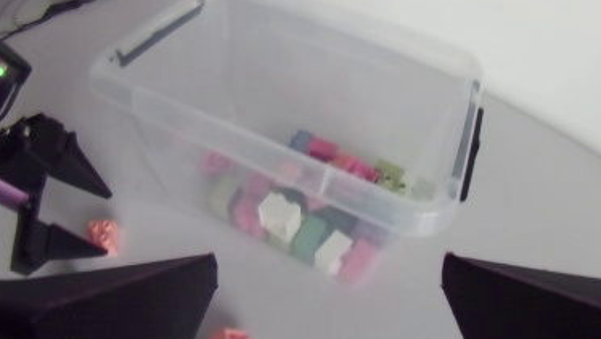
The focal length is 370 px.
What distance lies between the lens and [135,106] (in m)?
0.232

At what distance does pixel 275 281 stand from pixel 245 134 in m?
0.180

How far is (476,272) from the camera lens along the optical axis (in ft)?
0.255

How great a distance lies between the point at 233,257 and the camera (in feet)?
1.139

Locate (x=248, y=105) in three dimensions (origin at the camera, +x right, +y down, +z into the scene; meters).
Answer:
(-0.063, -0.077, 0.432)

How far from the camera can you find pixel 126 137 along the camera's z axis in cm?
44.3

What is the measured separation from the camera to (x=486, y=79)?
540 mm

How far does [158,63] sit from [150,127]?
7.7 cm

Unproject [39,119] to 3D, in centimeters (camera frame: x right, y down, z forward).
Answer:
(-26.7, -5.0, 30.0)

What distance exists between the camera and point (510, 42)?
0.472 m

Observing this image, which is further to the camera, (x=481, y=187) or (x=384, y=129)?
(x=481, y=187)

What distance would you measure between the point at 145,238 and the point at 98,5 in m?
0.652

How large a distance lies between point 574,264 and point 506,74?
0.321 metres

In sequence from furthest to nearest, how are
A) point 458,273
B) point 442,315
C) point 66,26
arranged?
point 66,26 > point 442,315 > point 458,273

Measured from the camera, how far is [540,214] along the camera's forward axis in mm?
391

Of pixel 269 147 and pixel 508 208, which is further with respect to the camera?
pixel 508 208

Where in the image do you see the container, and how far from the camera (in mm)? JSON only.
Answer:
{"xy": [318, 28], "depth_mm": 329}

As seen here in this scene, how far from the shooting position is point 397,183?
1.159 ft
